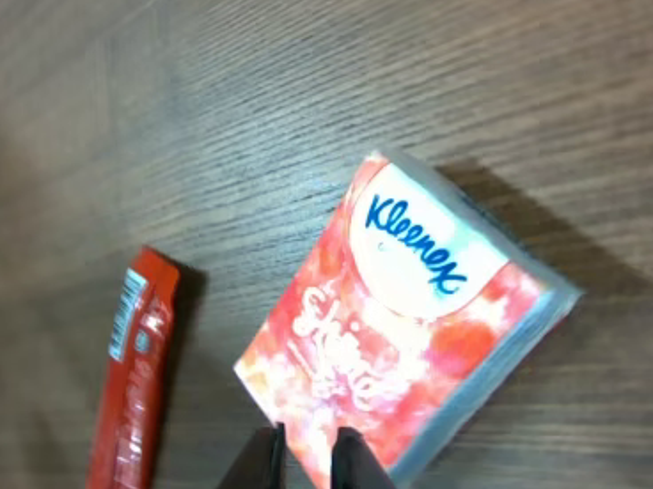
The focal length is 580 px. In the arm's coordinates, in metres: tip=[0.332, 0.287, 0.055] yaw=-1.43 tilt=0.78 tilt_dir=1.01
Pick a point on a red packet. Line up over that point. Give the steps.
Red packet: pixel (421, 303)
Going straight down, the gripper lands at: (405, 411)
Error right in the image ≈ 0.003 m
Error up in the image ≈ 0.023 m
Image right, in the arm's axes = (cos(yaw), sin(yaw)) = (cos(-1.43), sin(-1.43)) = (0.140, -0.990)
Image up, in the arm's axes = (-sin(yaw), cos(yaw)) = (0.990, 0.140)
Move = error right × image right + error up × image up = 0.003 × (0.140, -0.990) + 0.023 × (0.990, 0.140) = (0.023, 0.000) m
Goal = tip + move = (0.332, 0.287) + (0.023, 0.000) = (0.355, 0.287) m
Distance to move = √(0.023² + 0.000²) = 0.023 m
Lined up to begin with (within 0.02 m)? 0.023 ≥ 0.02, so no
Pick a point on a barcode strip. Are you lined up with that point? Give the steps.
Barcode strip: pixel (132, 280)
Going straight down, the gripper lands at: (405, 411)
Error right in the image ≈ -0.129 m
Error up in the image ≈ 0.024 m
Image right, in the arm's axes = (cos(yaw), sin(yaw)) = (cos(-1.43), sin(-1.43)) = (0.140, -0.990)
Image up, in the arm's axes = (-sin(yaw), cos(yaw)) = (0.990, 0.140)
Move = error right × image right + error up × image up = -0.129 × (0.140, -0.990) + 0.024 × (0.990, 0.140) = (0.006, 0.131) m
Goal = tip + move = (0.332, 0.287) + (0.006, 0.131) = (0.338, 0.418) m
Distance to move = √(0.006² + 0.131²) = 0.131 m
Lined up (within 0.02 m)? 0.131 ≥ 0.02, so no
